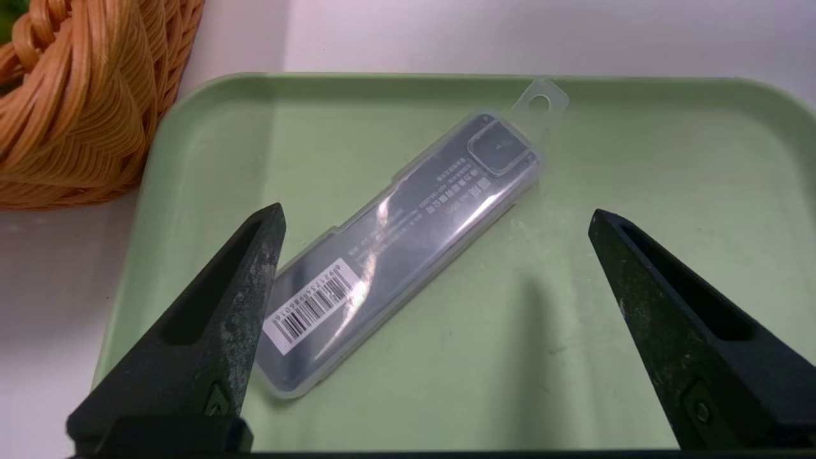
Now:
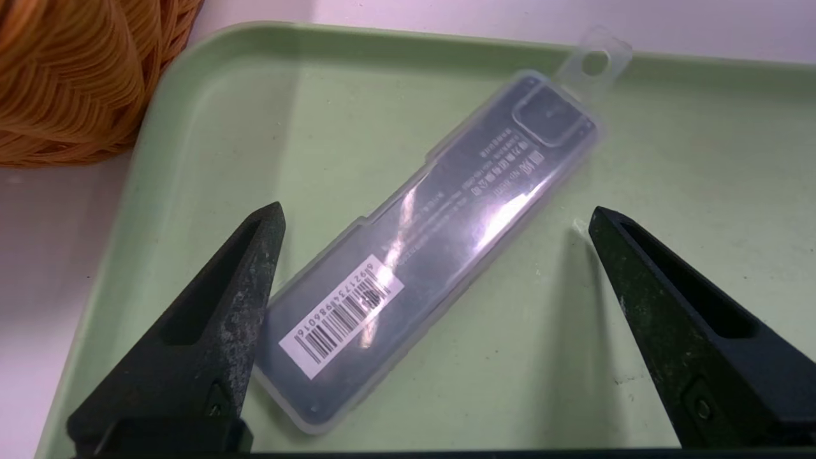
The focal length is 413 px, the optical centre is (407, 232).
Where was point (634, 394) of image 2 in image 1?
[565, 363]
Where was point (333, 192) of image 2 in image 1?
[308, 212]
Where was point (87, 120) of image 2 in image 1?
[101, 168]
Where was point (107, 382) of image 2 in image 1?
on the gripper
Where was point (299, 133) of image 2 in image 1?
[277, 164]
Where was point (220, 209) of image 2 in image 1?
[214, 233]
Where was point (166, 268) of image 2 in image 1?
[171, 285]
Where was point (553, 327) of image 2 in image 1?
[496, 312]
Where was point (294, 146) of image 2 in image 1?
[273, 176]
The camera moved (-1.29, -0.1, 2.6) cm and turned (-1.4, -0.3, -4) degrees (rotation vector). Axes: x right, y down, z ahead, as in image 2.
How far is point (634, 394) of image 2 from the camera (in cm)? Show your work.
Match in image 1: (565, 363)
Lens distortion: small
Without the rotation = (565, 363) rotated by (1.4, 0.3, 4) degrees = (557, 363)
Shift in x = 557 - 634 = -77 px
Pixels from centre = 557 - 407 = 150 px
Depth = (focal length * move right - pixels from centre * move ahead) / shift = (413 * (-1.29) - 150 * 2.6) / (-77) = (-532.77 - 390) / (-77) = -922.77 / (-77) = 12.0 cm
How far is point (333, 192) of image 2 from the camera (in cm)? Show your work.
Match in image 1: (308, 212)
Lens distortion: small
Without the rotation = (308, 212) rotated by (1.4, 0.3, 4) degrees = (312, 195)
Shift in x = 312 - 333 = -21 px
Pixels from centre = 312 - 407 = -95 px
Depth = (focal length * move right - pixels from centre * move ahead) / shift = (413 * (-1.29) - (-95) * 2.6) / (-21) = (-532.77 - (-247)) / (-21) = -285.77 / (-21) = 13.6 cm
